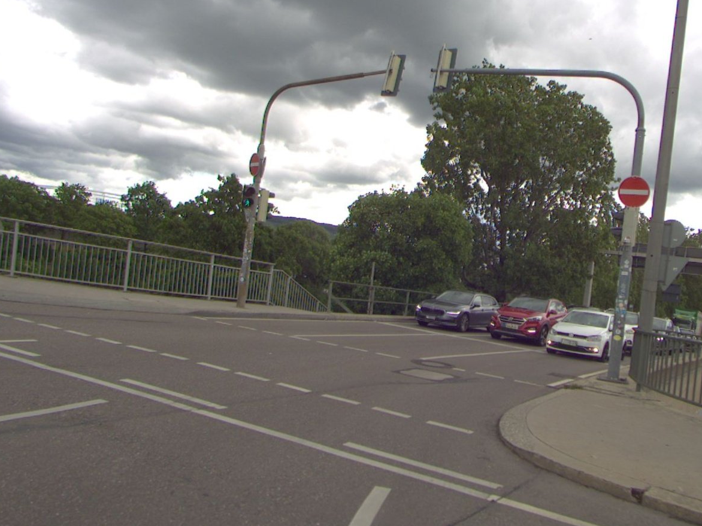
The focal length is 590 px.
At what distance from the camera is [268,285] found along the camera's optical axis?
24286 mm

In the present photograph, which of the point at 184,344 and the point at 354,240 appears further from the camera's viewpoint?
the point at 354,240

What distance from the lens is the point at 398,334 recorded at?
16.7m

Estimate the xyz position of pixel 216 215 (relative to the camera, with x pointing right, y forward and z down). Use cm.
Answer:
(-507, 2382, -178)

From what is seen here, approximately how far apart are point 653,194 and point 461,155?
100ft

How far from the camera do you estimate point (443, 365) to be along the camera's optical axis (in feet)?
36.9

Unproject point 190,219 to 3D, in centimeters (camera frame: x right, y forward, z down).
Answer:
(-598, 2362, -160)

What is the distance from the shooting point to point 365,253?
31.1 m

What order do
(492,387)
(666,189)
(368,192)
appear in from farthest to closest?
(368,192) → (666,189) → (492,387)

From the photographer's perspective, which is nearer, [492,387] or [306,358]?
[492,387]

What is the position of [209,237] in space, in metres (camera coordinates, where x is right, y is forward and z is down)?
(-5.26, 23.46, -0.90)

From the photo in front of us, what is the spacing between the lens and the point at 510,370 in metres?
11.4

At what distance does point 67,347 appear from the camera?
867 cm

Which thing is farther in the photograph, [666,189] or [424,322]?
[424,322]

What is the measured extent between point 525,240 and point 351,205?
18947 mm

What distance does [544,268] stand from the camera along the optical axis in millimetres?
40078

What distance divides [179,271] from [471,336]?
1101 centimetres

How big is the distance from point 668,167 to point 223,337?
959cm

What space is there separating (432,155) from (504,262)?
417 inches

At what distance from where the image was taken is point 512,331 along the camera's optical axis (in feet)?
61.5

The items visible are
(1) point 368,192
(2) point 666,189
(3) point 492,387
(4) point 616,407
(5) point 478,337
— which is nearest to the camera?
(4) point 616,407

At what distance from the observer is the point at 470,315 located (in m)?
21.1

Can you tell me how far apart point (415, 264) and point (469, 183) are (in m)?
14.6
